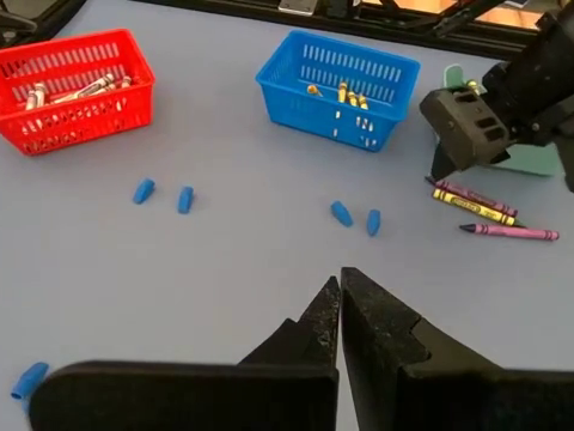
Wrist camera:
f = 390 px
Prompt: From the camera's point of view, is the surface at <323, 256> or the surface at <56, 18> farther away? Return JSON.
Response: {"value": "surface at <56, 18>"}

Prompt: the depth at the surface at <319, 129> (mm)? Return JSON.
Response: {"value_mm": 414}

Prompt: I want to know how far the surface at <323, 256> is from the surface at <453, 271>. (in mm) Return JSON.
Response: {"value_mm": 114}

Prompt: Would the surface at <61, 187> be more than 500 millimeters from the camera in this shot? Return JSON.
Response: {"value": false}

